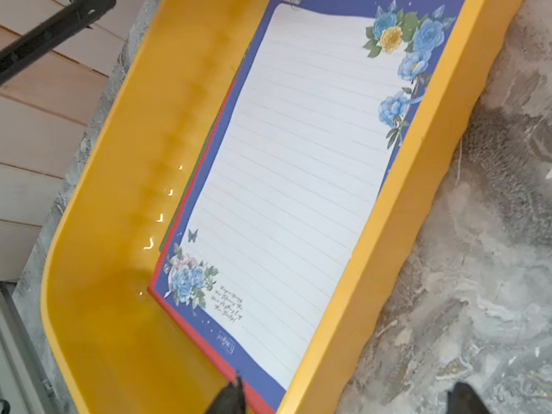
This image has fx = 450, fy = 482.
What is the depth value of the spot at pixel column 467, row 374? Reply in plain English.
From the lens, the spot at pixel column 467, row 374 is about 8.1 inches away.
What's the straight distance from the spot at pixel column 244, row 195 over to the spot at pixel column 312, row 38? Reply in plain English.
The Euclidean distance from the spot at pixel column 244, row 195 to the spot at pixel column 312, row 38 measures 4.6 inches.
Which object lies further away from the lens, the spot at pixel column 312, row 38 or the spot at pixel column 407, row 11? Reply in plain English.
For the spot at pixel column 312, row 38 versus the spot at pixel column 407, row 11, the deeper object is the spot at pixel column 312, row 38.
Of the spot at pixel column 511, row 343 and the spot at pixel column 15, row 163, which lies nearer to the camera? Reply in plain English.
Between the spot at pixel column 511, row 343 and the spot at pixel column 15, row 163, the one closer to the camera is the spot at pixel column 511, row 343.
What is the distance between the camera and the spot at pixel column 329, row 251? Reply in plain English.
Looking through the camera, the spot at pixel column 329, row 251 is about 10.5 inches away.
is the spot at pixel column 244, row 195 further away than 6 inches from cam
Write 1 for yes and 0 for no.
1
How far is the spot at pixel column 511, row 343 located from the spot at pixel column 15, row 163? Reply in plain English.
The distance of the spot at pixel column 511, row 343 from the spot at pixel column 15, row 163 is about 22.1 inches.
